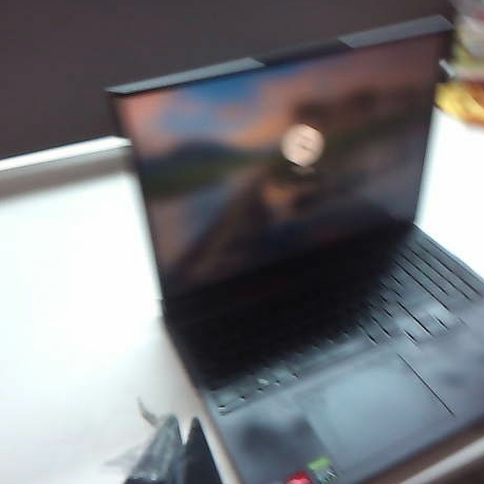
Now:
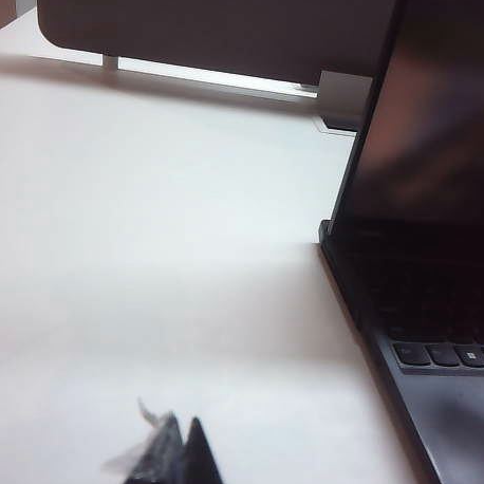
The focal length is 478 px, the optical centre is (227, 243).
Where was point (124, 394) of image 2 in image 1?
out of view
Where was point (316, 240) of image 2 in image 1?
[158, 314]
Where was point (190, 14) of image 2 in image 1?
out of view
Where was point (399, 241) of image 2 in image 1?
[213, 298]
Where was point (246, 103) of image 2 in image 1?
[79, 174]
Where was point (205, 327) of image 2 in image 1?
[91, 432]
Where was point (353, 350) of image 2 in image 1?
[195, 403]
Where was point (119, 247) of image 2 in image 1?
[11, 389]
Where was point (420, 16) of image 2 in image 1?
[156, 177]
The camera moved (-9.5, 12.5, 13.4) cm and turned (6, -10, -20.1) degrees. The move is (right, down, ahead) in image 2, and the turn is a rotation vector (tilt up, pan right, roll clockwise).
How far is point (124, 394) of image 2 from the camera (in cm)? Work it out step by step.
Same point in image 1: out of view, so can't triangulate
Depth by eye ≈ 25.9 cm
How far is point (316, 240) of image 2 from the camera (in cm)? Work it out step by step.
Same point in image 1: (158, 314)
Lens distortion: small
Without the rotation = (158, 314) rotated by (-6, 10, 20.1) degrees = (211, 350)
Shift in y = 350 - 240 = 110 px
Pixels from centre = 350 - 243 = 107 px
Depth = (focal length × move down - pixels from centre × move ahead) / shift = (478 × 12.5 - 107 × 13.4) / 110 = (5975 - 1433.8) / 110 = 4541.2 / 110 = 41.3 cm
